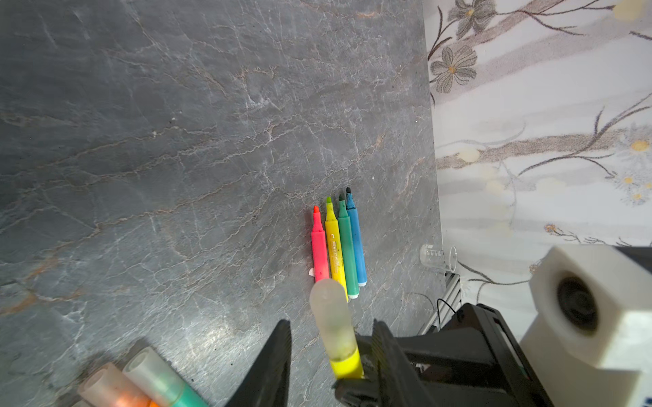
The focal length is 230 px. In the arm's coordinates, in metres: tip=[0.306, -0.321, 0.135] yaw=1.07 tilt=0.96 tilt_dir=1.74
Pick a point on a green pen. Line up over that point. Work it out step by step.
Green pen: at (345, 221)
Going straight down, the gripper lands at: (319, 327)
Offset right in the picture ~ 0.142 m
Offset up in the picture ~ 0.040 m
Picture right, in the arm's axes = (cos(yaw), sin(yaw)) = (cos(1.07), sin(1.07)) = (0.480, 0.877)
Picture up, in the arm's axes = (-sin(yaw), cos(yaw)) = (-0.877, 0.480)
Move = offset right * picture right + offset up * picture up = 0.142 * (0.480, 0.877) + 0.040 * (-0.877, 0.480) = (0.033, 0.144) m
Goal = tip + move = (0.306, -0.321) + (0.033, 0.144) = (0.339, -0.177) m
Distance to move = sqrt(0.033**2 + 0.144**2) = 0.148 m
Lined up before the move (within 0.02 m)? 0.148 >= 0.02, so no
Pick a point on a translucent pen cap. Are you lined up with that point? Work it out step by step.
Translucent pen cap: at (148, 370)
Going straight down, the gripper lands at: (319, 327)
Offset right in the picture ~ -0.038 m
Offset up in the picture ~ -0.043 m
Picture right, in the arm's axes = (cos(yaw), sin(yaw)) = (cos(1.07), sin(1.07)) = (0.480, 0.877)
Picture up, in the arm's axes = (-sin(yaw), cos(yaw)) = (-0.877, 0.480)
Move = offset right * picture right + offset up * picture up = -0.038 * (0.480, 0.877) + (-0.043) * (-0.877, 0.480) = (0.019, -0.054) m
Goal = tip + move = (0.306, -0.321) + (0.019, -0.054) = (0.325, -0.375) m
Distance to move = sqrt(0.019**2 + (-0.054)**2) = 0.057 m
Lined up (within 0.02 m)? 0.057 >= 0.02, so no
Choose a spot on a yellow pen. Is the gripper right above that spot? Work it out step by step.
Yellow pen: at (333, 243)
Going straight down, the gripper lands at: (319, 327)
Offset right in the picture ~ 0.122 m
Offset up in the picture ~ 0.017 m
Picture right, in the arm's axes = (cos(yaw), sin(yaw)) = (cos(1.07), sin(1.07)) = (0.480, 0.877)
Picture up, in the arm's axes = (-sin(yaw), cos(yaw)) = (-0.877, 0.480)
Move = offset right * picture right + offset up * picture up = 0.122 * (0.480, 0.877) + 0.017 * (-0.877, 0.480) = (0.044, 0.115) m
Goal = tip + move = (0.306, -0.321) + (0.044, 0.115) = (0.350, -0.206) m
Distance to move = sqrt(0.044**2 + 0.115**2) = 0.123 m
Lined up (within 0.02 m)? 0.123 >= 0.02, so no
